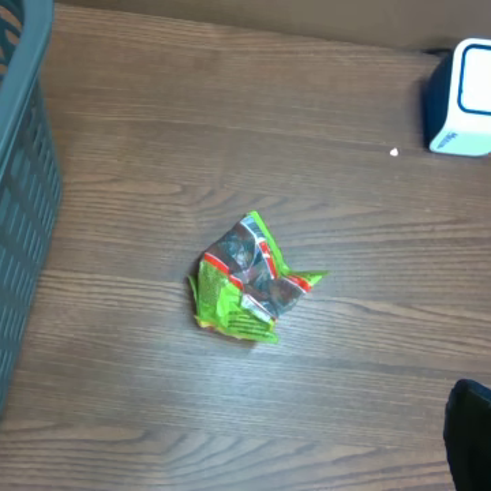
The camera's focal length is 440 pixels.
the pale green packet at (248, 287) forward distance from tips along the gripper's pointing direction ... 34.4 cm
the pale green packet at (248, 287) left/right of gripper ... right
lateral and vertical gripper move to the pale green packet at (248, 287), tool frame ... right: 4.5 cm; down: 18.0 cm
